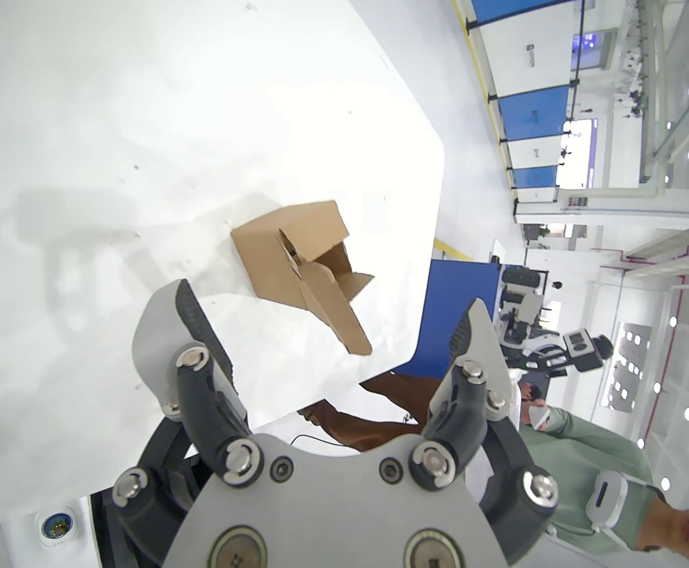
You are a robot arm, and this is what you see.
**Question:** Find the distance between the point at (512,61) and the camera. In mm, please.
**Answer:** 2908 mm

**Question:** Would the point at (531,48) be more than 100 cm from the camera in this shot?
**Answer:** yes

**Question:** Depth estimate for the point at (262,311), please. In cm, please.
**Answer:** 30.6 cm

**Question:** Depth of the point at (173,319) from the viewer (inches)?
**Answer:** 3.5 in

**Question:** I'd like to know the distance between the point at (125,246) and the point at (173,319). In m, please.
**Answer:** 0.155 m

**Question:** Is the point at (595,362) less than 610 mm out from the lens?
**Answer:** yes

